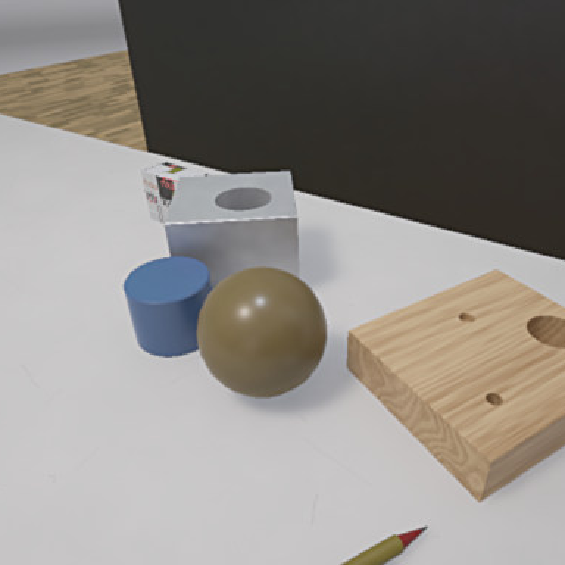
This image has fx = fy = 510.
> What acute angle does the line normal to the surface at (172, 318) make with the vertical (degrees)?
90
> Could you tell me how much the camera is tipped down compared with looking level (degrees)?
33
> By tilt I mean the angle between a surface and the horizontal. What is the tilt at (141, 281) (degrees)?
0
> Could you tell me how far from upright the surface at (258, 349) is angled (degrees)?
25
